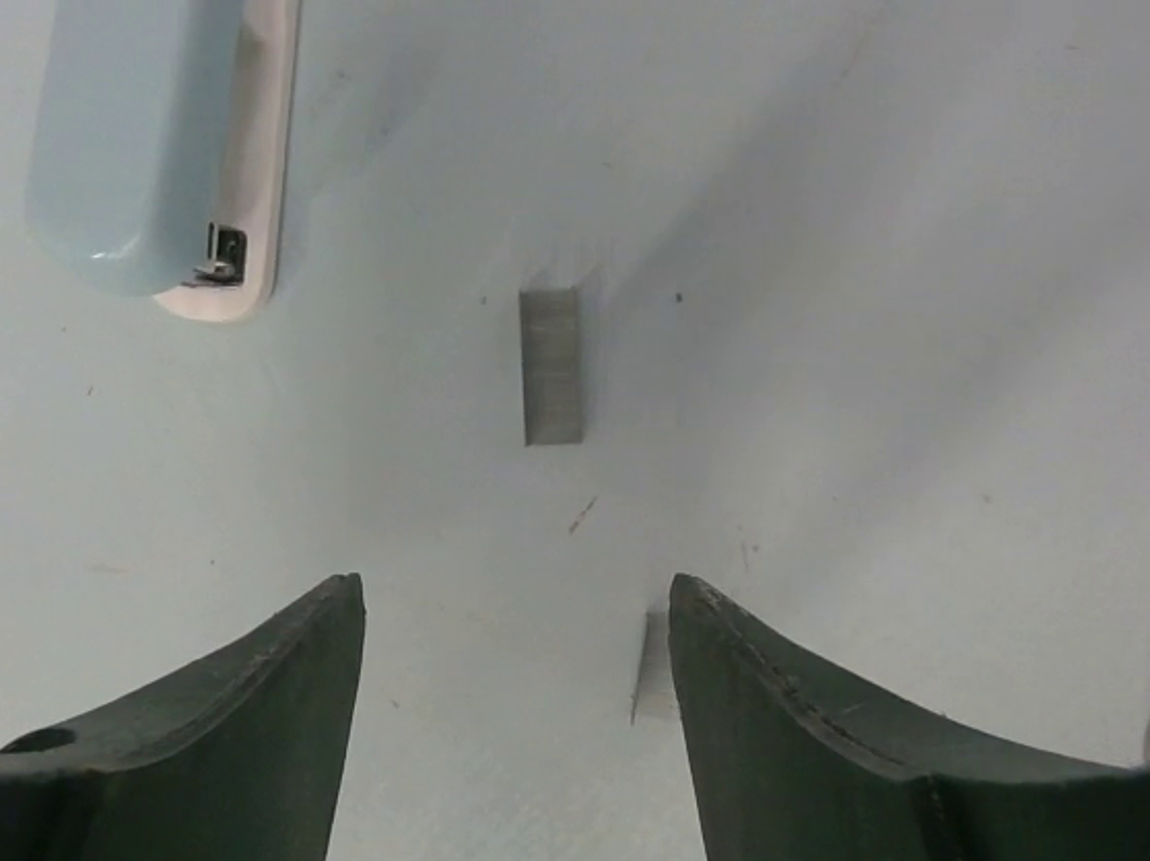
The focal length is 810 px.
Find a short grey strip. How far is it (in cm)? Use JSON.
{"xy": [551, 365], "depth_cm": 19.2}
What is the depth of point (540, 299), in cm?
19.1
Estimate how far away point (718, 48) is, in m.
0.181
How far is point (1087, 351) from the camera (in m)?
0.179
